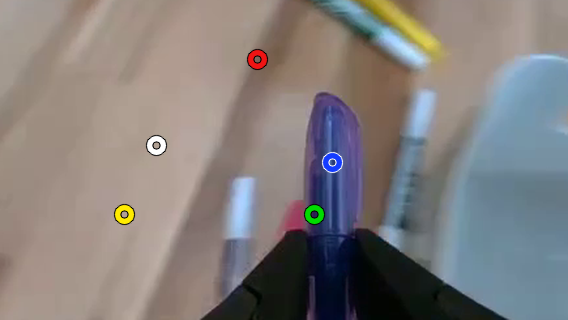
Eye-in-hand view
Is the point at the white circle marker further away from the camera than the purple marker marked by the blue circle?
Yep.
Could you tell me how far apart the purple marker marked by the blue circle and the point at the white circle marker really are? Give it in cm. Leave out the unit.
12.6
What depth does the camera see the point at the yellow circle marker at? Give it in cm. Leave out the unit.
18.2
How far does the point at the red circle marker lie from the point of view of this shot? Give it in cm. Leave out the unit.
22.2
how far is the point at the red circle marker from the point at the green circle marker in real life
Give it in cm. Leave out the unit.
14.8
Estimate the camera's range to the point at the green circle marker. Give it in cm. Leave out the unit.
9.1
